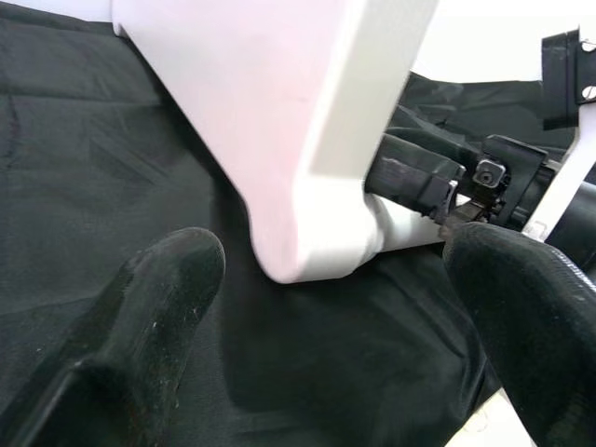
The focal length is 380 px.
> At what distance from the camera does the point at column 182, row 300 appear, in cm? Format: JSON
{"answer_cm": 7.4}
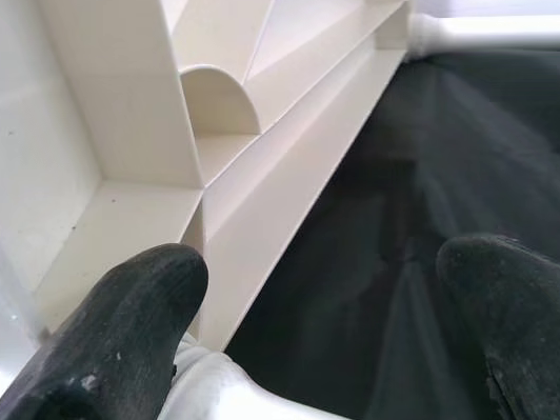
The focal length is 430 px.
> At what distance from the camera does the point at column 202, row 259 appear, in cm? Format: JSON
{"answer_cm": 9.7}
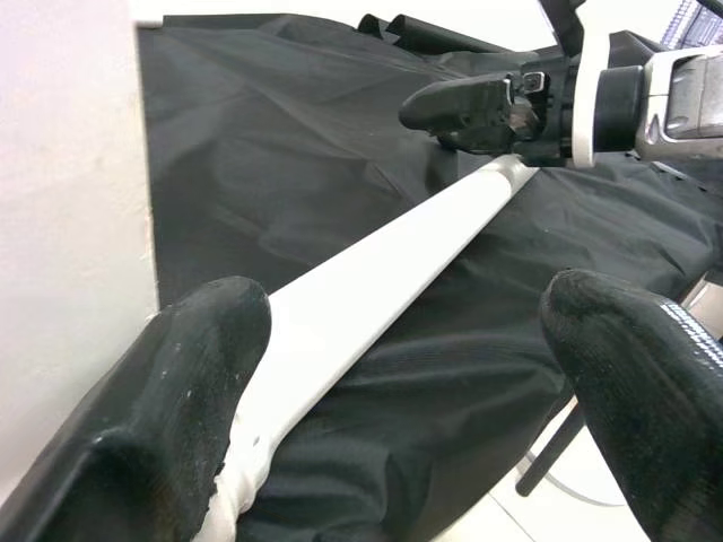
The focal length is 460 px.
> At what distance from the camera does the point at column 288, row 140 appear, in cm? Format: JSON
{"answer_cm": 31.8}
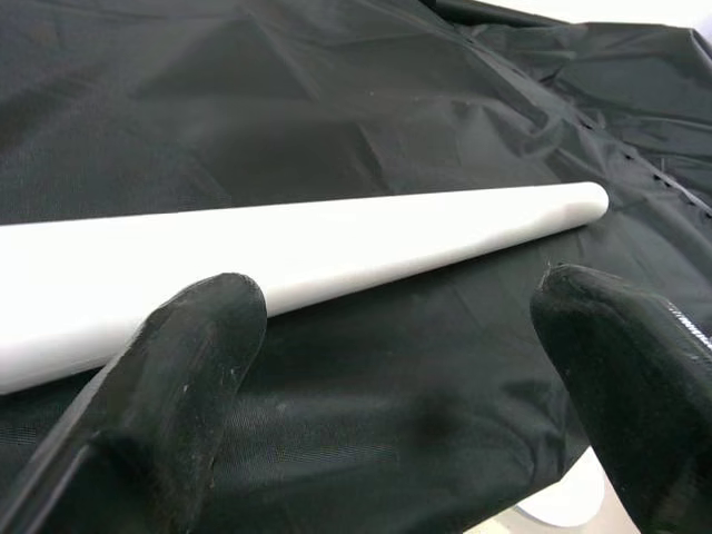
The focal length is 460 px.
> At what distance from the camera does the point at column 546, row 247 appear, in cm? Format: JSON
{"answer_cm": 21.4}
